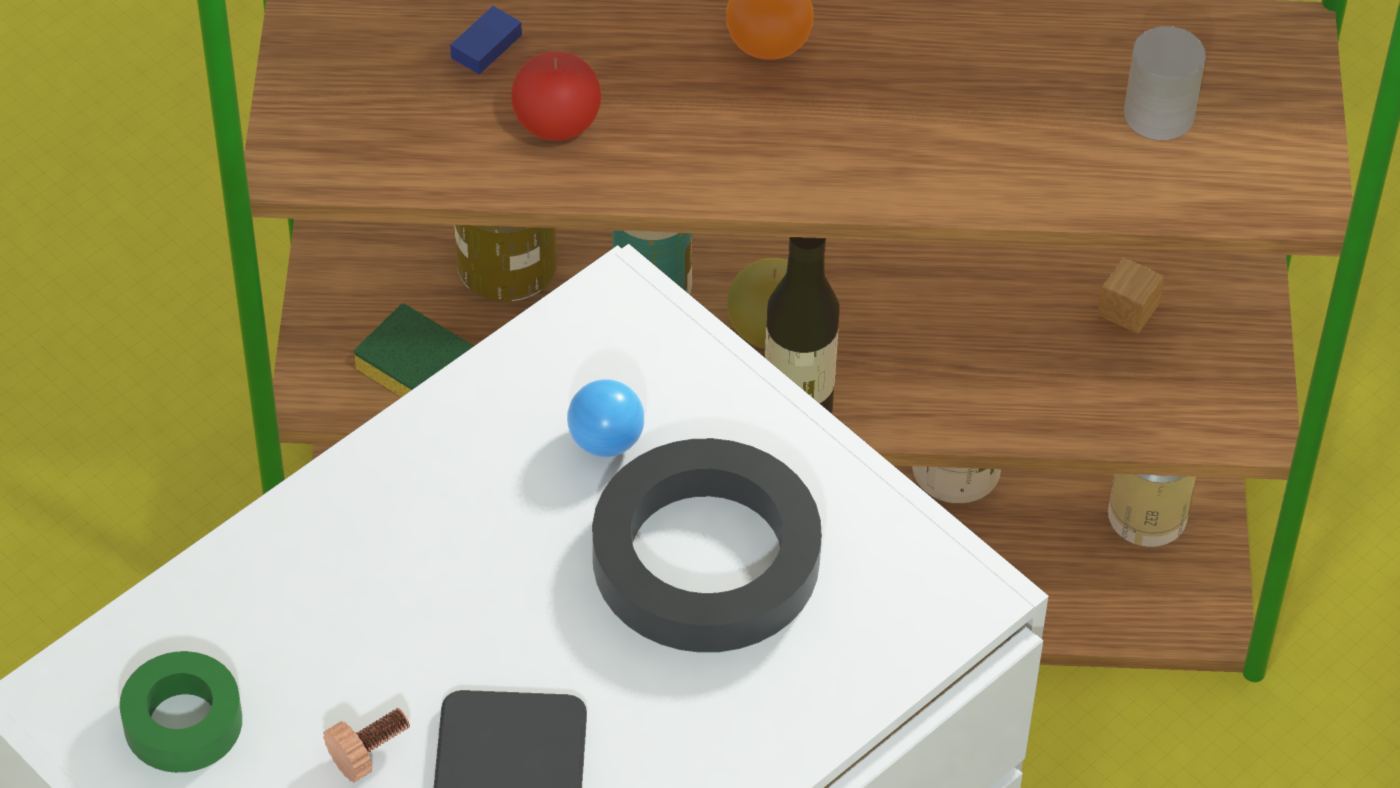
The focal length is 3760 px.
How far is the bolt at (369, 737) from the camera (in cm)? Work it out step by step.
True size: about 4.1 cm
Edge pixels: (333, 760), (405, 716)
Size in the image = sqrt((405 - 333)^2 + (760 - 716)^2) = 84 px
Distance from the camera = focal length * true size / size in the image = 3760 * 4.1 / 84 = 183.5 cm
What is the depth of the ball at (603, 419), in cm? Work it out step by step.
True size: about 3.9 cm
Edge pixels: (578, 445), (632, 391)
Size in the image = sqrt((632 - 578)^2 + (445 - 391)^2) = 76 px
Distance from the camera = focal length * true size / size in the image = 3760 * 3.9 / 76 = 192.9 cm
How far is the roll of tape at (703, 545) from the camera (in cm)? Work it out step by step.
True size: about 11.3 cm
Edge pixels: (592, 545), (820, 545)
Size in the image = 820 - 592 = 228 px
Distance from the camera = focal length * true size / size in the image = 3760 * 11.3 / 228 = 186.4 cm
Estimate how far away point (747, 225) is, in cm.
296.4
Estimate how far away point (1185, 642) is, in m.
3.440
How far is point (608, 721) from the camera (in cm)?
183.0
